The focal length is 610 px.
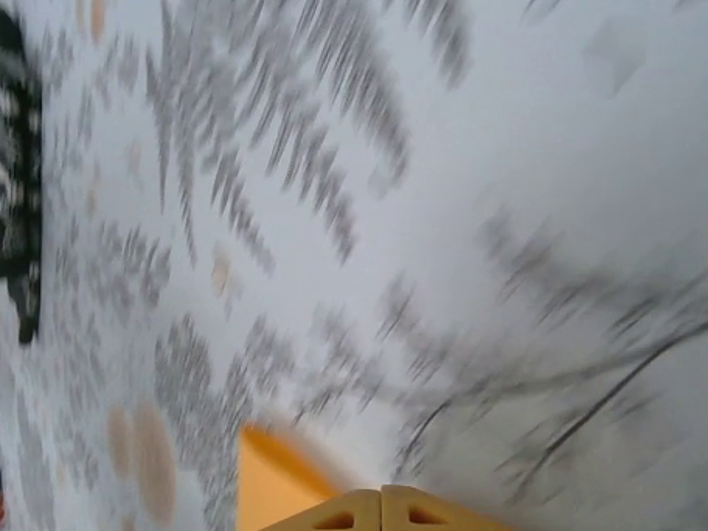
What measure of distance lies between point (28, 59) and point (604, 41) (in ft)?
1.181

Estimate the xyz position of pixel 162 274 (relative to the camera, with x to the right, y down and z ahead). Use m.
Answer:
(-0.059, 0.003, 0.190)

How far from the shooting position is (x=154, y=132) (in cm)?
19.0

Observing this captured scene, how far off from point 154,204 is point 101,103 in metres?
0.068

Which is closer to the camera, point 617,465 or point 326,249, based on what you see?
point 617,465

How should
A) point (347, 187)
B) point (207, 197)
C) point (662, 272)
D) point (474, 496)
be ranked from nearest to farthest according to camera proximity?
1. point (662, 272)
2. point (474, 496)
3. point (347, 187)
4. point (207, 197)

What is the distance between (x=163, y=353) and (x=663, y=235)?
162mm

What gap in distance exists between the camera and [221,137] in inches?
5.92

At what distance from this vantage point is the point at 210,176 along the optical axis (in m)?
0.157

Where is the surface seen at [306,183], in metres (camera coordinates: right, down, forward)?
(-0.009, -0.016, 0.120)

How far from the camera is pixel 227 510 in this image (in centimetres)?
15.9

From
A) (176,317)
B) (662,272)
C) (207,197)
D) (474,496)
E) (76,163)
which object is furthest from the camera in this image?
(76,163)

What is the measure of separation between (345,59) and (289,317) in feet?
0.170

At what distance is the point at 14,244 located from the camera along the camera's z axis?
34.7cm

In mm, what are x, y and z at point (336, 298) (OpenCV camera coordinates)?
(-3, 6, 113)

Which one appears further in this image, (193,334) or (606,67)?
(193,334)

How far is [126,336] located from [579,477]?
18.8 centimetres

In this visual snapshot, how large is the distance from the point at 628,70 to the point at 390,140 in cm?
4.1

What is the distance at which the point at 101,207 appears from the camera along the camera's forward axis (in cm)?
24.5

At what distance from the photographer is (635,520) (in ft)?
0.218

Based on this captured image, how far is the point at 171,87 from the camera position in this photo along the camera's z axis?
17.5cm

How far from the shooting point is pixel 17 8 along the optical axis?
0.371 m
